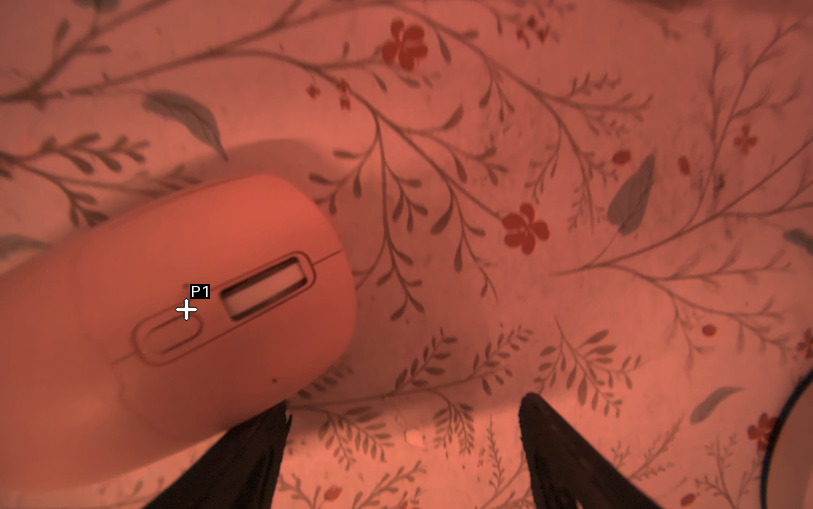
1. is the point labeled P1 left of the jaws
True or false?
true
